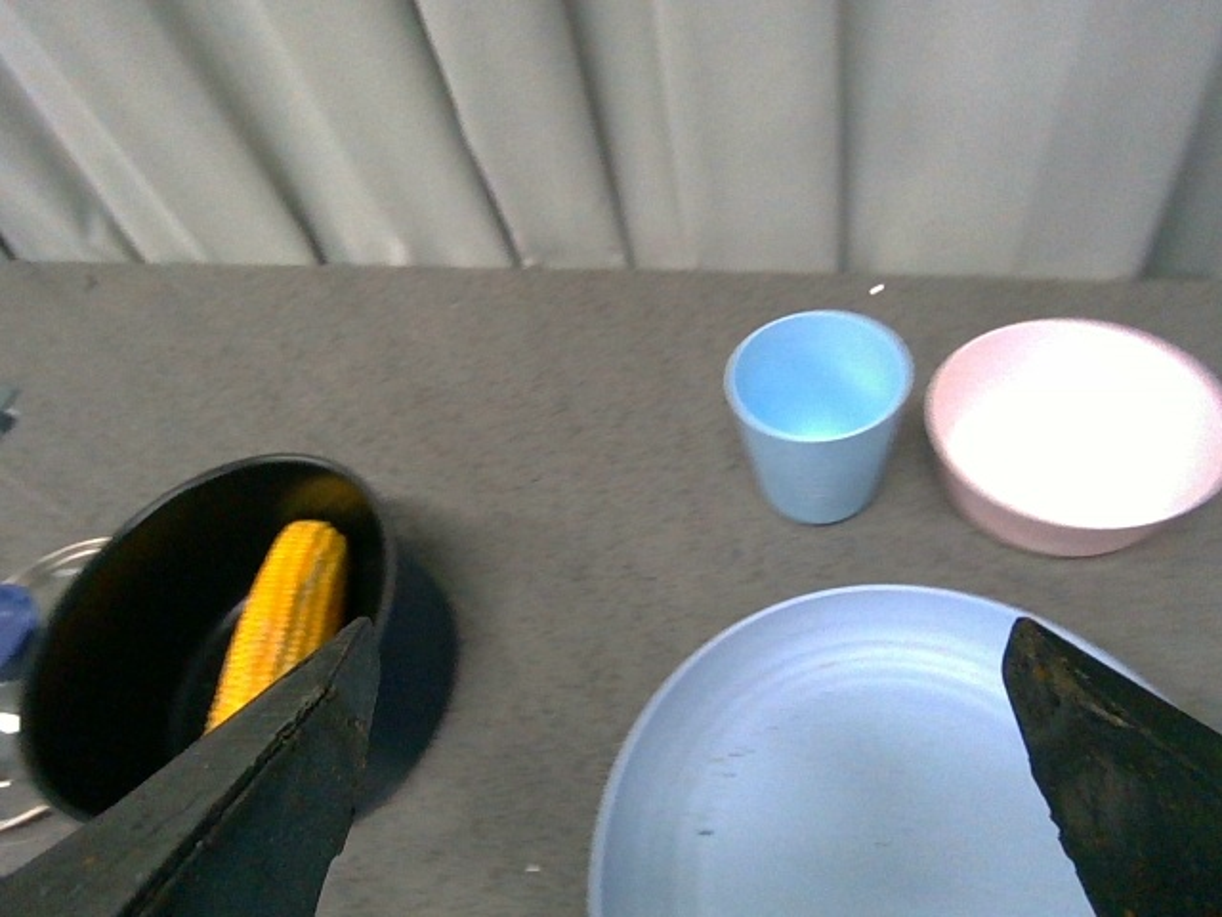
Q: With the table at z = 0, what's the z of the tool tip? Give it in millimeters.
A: Approx. 243 mm.
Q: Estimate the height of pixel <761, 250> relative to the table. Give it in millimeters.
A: Approx. 17 mm.
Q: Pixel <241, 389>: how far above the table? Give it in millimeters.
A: Approx. 0 mm.
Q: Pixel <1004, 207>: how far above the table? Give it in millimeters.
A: Approx. 49 mm.
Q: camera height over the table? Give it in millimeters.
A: Approx. 336 mm.
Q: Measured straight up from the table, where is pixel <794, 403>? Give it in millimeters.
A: Approx. 46 mm.
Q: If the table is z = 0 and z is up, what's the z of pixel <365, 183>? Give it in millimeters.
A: Approx. 79 mm.
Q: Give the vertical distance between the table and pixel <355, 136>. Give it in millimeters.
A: Approx. 118 mm.
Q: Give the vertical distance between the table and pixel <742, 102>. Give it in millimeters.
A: Approx. 122 mm.
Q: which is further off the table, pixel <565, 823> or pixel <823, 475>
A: Pixel <823, 475>.
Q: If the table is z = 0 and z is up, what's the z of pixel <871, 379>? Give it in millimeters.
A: Approx. 63 mm.
